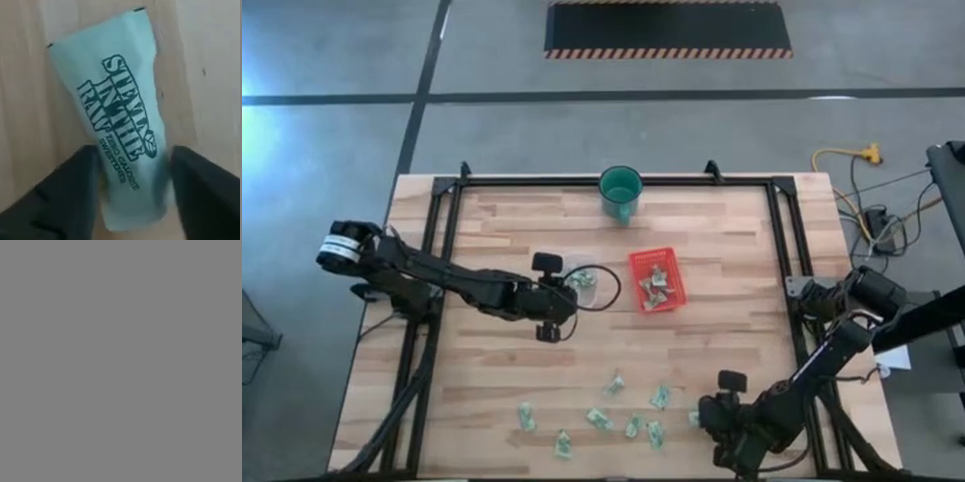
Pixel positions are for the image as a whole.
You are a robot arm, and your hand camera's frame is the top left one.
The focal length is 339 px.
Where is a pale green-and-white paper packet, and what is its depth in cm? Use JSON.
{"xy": [119, 127], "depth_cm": 9.9}
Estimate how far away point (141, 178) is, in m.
0.10
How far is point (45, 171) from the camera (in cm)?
10.9
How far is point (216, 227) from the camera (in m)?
0.08
